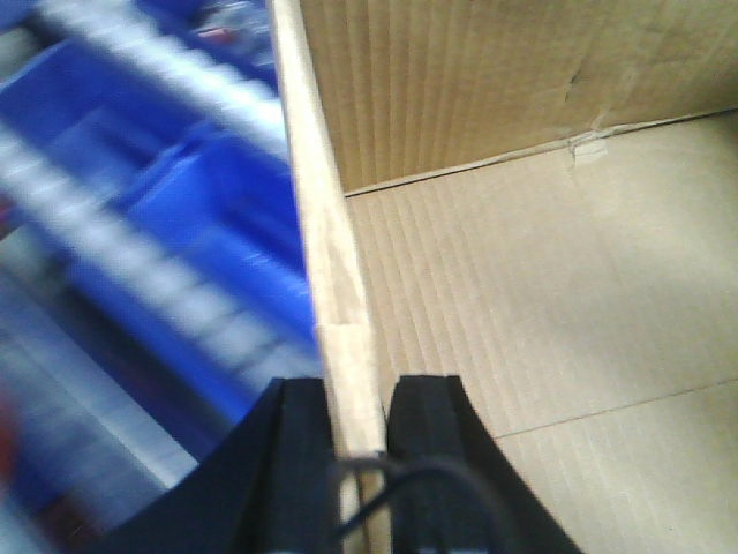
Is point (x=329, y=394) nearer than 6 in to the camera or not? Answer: Yes.
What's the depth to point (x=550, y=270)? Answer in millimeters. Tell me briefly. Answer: Point (x=550, y=270) is at a depth of 306 mm.
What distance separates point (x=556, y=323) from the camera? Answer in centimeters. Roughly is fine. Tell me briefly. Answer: Seen from the camera, point (x=556, y=323) lies at a depth of 29 cm.
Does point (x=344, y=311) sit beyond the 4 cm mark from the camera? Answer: Yes.
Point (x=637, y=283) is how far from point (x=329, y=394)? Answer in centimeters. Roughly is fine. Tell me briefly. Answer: The distance from point (x=329, y=394) to point (x=637, y=283) is 26 cm.
